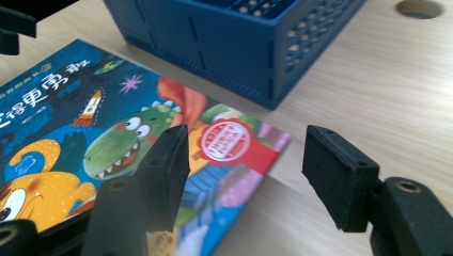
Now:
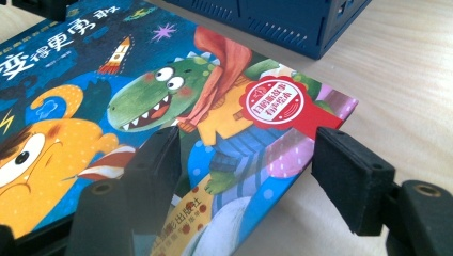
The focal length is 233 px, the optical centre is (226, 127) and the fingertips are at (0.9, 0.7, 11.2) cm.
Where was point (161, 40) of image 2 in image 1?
[129, 91]
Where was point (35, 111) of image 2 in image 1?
[14, 168]
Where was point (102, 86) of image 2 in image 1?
[77, 139]
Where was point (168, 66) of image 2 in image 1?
[136, 116]
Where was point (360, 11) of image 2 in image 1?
[313, 63]
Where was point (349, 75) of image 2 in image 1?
[300, 126]
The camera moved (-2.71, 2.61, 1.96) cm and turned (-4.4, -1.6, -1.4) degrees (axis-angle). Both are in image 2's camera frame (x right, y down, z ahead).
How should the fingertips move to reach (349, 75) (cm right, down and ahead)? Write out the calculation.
Same point in image 1: (300, 126)
Lens distortion: small
Without the rotation = (300, 126) rotated by (4.4, 1.6, 1.4) degrees = (308, 110)
Parallax in x = 308 - 349 = -41 px
Pixels from centre = 308 - 226 = 82 px
Depth = (focal length * move right - pixels from centre * move ahead) / parallax = (233 * (-2.71) - 82 * 1.96) / (-41) = (-631.43 - 160.72) / (-41) = -792.15 / (-41) = 19.3 cm
Right of the camera = (x - centre x) * depth / focal length = (349 - 226) * 19.3 / 233 = 10.2 cm
Down from the camera = (y - centre y) * depth / focal length = (75 - 127) * 19.3 / 233 = -4.3 cm
Offset = (right, down, depth) - fingertips = (10.2, -4.3, 19.3) - (0.9, 0.7, 11.2) = (9.3, -5.0, 8.1) cm
Would the fingertips close on that exact spot? no
